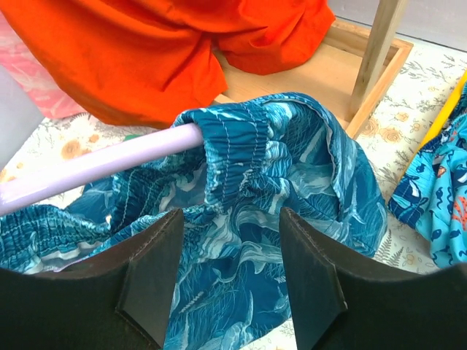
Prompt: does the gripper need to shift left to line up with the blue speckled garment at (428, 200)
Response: no

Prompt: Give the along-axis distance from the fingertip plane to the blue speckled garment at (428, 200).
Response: approx. 118mm

